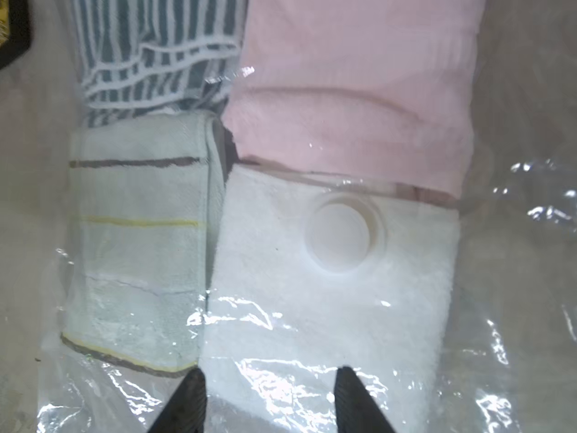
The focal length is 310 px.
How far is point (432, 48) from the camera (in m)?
0.176
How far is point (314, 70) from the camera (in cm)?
20.2
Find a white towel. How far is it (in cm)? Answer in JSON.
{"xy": [147, 168], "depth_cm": 25.7}
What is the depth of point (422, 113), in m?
0.180
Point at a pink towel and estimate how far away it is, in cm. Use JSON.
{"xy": [354, 95], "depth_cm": 18.9}
